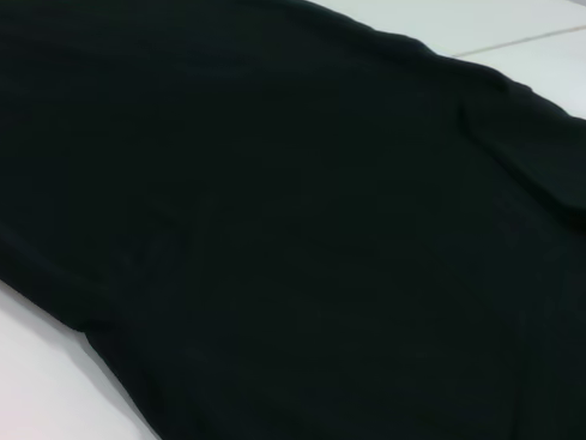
Of the two, the shirt at <298, 239> and the spot at <345, 173>, which is closest to the camera? shirt at <298, 239>
The spot at <222, 88> or the spot at <34, 368>: which one is nearer the camera? spot at <34, 368>
what is distance of the spot at <432, 391> to the camera
(Unit: mm) Just the number. 309
So is the spot at <470, 43> further from the camera than 590 millimetres, would you say? Yep
